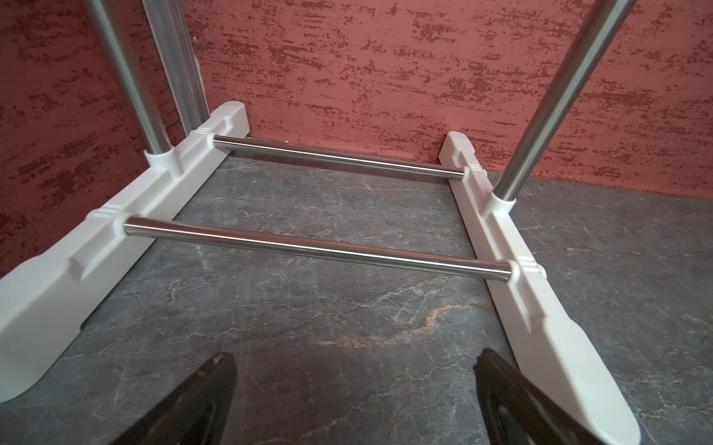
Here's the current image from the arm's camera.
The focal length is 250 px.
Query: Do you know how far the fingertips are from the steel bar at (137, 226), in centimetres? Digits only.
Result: 22.5
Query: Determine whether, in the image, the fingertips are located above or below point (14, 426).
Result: above
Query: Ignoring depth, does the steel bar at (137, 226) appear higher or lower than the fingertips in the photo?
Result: higher
